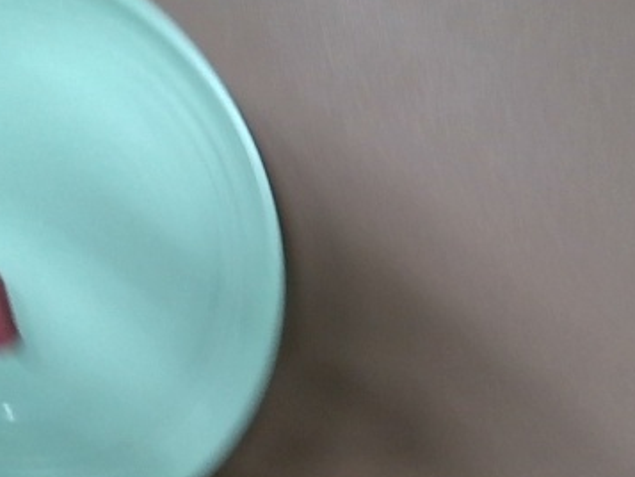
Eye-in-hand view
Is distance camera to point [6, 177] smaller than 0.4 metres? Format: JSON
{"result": true}
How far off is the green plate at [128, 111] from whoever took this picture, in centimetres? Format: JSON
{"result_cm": 22.3}
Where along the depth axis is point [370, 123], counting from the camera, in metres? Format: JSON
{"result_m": 0.230}
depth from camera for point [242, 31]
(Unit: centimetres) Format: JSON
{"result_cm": 22.8}
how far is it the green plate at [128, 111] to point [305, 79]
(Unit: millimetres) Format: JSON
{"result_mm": 57}
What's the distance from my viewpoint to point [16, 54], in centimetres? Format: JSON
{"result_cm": 22.3}
